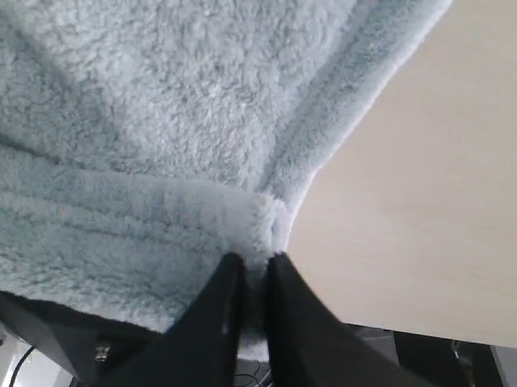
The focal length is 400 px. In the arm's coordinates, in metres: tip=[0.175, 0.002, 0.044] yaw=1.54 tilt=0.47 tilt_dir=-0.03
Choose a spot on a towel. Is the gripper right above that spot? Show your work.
Towel: at (171, 128)
Where the gripper would land: (255, 282)
Gap right in the image ≈ -0.029 m
Gap up in the image ≈ 0.022 m
Image right, in the arm's axes = (cos(yaw), sin(yaw)) = (cos(1.54), sin(1.54)) = (0.031, 1.000)
Image up, in the arm's axes = (-sin(yaw), cos(yaw)) = (-1.000, 0.031)
Move = gap right × image right + gap up × image up = -0.029 × (0.031, 1.000) + 0.022 × (-1.000, 0.031) = (-0.023, -0.028) m
New position = tip + move = (0.175, 0.002) + (-0.023, -0.028) = (0.152, -0.026) m
Length of the move = √((-0.023)² + (-0.028)²) = 0.036 m
Lined up (within 0.02 m)? 0.036 ≥ 0.02, so no
